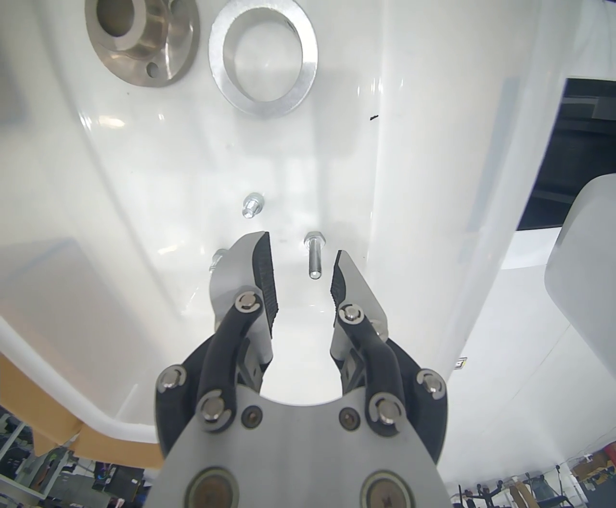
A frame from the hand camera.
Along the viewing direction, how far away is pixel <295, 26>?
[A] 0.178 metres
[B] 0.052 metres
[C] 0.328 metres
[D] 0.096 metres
[D] 0.096 metres
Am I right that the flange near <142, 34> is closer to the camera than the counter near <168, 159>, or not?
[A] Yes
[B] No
[A] Yes
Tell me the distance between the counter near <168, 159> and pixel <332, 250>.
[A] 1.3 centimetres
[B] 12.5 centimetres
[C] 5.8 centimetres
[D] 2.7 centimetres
[B] 12.5 centimetres
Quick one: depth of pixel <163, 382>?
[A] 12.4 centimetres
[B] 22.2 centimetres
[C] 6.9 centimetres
[C] 6.9 centimetres
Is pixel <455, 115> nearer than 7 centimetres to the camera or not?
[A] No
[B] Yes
[A] No
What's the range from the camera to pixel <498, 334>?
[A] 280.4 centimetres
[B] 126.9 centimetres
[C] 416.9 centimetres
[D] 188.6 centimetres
[B] 126.9 centimetres
